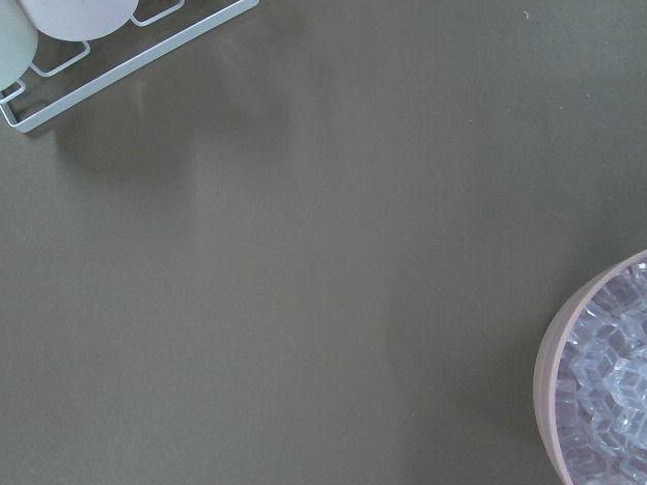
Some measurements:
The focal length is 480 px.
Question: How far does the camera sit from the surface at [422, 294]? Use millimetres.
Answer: Approximately 375 mm.

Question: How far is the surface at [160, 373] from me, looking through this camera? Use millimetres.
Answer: Approximately 368 mm.

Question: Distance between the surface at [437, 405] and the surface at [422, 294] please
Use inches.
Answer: Approximately 3.3 in.

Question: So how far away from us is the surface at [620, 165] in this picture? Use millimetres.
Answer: Approximately 388 mm.

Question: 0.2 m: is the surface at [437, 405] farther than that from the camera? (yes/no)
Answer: Yes.

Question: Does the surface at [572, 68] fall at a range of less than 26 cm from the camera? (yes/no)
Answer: No.

